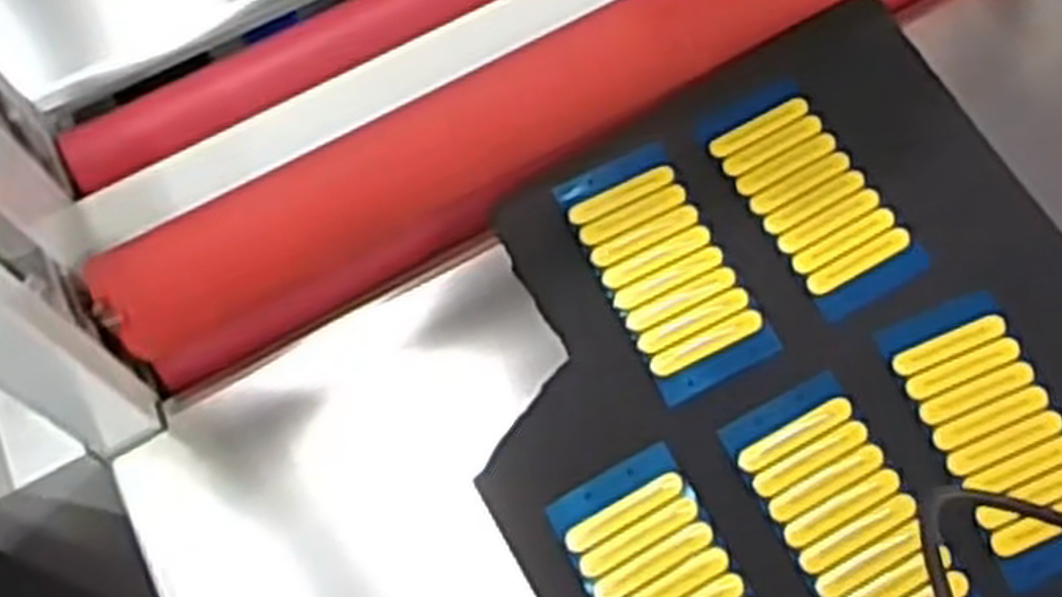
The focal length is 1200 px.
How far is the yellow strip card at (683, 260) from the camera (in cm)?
54.6
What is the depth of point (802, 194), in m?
0.558
